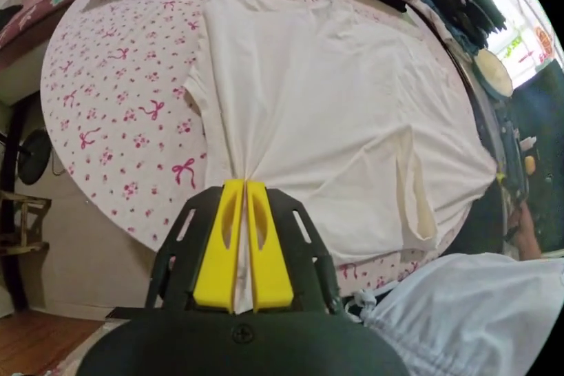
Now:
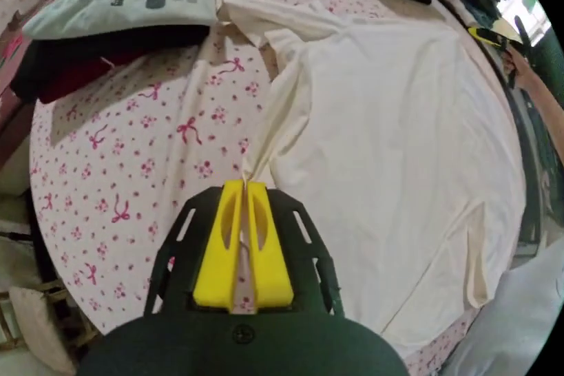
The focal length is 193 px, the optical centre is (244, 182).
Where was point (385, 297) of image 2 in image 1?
[264, 103]
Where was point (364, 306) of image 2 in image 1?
[241, 99]
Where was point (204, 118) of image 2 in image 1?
[180, 3]
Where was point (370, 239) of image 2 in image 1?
[256, 60]
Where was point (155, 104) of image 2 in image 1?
out of view
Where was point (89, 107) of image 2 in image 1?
out of view
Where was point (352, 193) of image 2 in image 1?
[249, 38]
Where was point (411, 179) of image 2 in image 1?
[304, 49]
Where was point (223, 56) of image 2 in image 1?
out of view
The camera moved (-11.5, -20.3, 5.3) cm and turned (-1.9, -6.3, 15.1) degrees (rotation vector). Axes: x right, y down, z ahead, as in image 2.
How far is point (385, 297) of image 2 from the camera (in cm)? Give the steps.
Match in image 1: (264, 103)
Lens distortion: too large to triangulate
Depth by eye: about 13.4 cm
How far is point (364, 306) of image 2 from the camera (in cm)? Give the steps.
Match in image 1: (241, 99)
Lens distortion: too large to triangulate
Depth by eye: about 13.4 cm
